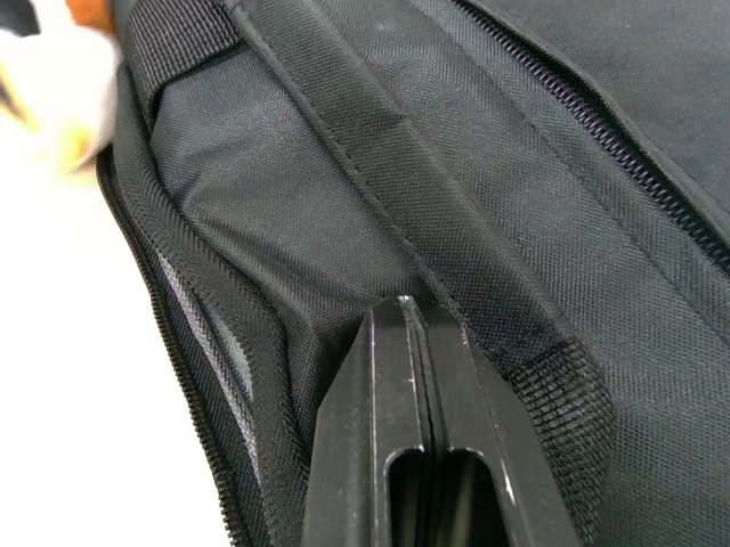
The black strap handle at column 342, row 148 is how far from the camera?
0.105 meters

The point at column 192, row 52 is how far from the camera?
0.123 meters

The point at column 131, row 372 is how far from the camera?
0.114 meters

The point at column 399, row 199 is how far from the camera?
0.099 meters

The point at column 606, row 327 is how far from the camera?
0.089 meters

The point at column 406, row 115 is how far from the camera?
0.103 meters

